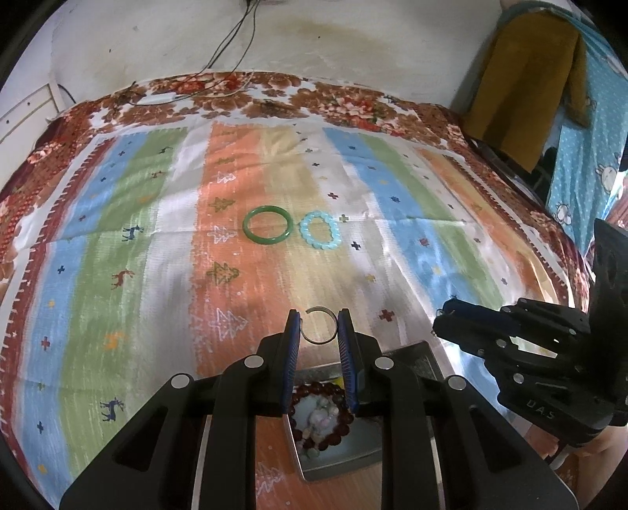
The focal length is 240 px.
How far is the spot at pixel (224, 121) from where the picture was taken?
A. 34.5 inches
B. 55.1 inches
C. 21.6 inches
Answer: C. 21.6 inches
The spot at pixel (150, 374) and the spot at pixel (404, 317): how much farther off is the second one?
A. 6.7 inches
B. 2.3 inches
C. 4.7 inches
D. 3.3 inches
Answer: C. 4.7 inches
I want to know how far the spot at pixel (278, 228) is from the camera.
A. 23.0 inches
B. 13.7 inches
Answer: B. 13.7 inches
